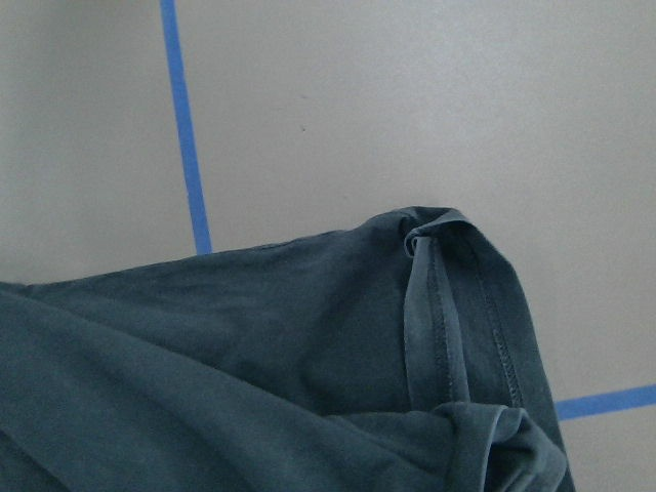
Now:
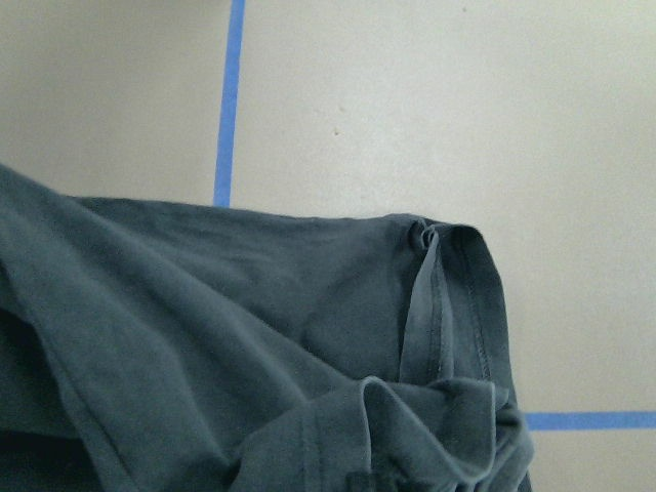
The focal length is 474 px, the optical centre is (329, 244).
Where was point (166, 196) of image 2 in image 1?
[150, 255]
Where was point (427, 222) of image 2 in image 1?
[419, 215]
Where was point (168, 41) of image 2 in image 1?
[112, 81]
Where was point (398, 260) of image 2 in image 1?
[393, 265]
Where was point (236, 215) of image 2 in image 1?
[216, 261]
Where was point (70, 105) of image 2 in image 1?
[43, 186]
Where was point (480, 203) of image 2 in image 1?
[484, 163]
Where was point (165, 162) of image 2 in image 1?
[141, 219]
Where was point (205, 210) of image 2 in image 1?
[186, 264]
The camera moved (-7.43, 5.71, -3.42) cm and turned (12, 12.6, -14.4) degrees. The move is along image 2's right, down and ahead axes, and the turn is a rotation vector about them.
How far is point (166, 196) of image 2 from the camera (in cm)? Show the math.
Match in image 1: (150, 255)
Lens distortion: small
Without the rotation = (150, 255) rotated by (-12, -12.6, 14.4) degrees = (4, 297)
Disparity in x = 4 - 166 = -162 px
Pixels from centre = 4 - 329 = -325 px
Depth = (focal length · move right - pixels from centre · move ahead) / disparity = (474 · (-7.43) - (-325) · (-3.42)) / (-162) = (-3521.82 - 1111.5) / (-162) = -4633.32 / (-162) = 28.6 cm
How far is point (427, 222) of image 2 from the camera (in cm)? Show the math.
Match in image 1: (419, 215)
Lens distortion: small
Without the rotation = (419, 215) rotated by (-12, -12.6, 14.4) degrees = (307, 324)
Disparity in x = 307 - 427 = -120 px
Pixels from centre = 307 - 329 = -22 px
Depth = (focal length · move right - pixels from centre · move ahead) / disparity = (474 · (-7.43) - (-22) · (-3.42)) / (-120) = (-3521.82 - 75.24) / (-120) = -3597.06 / (-120) = 30.0 cm
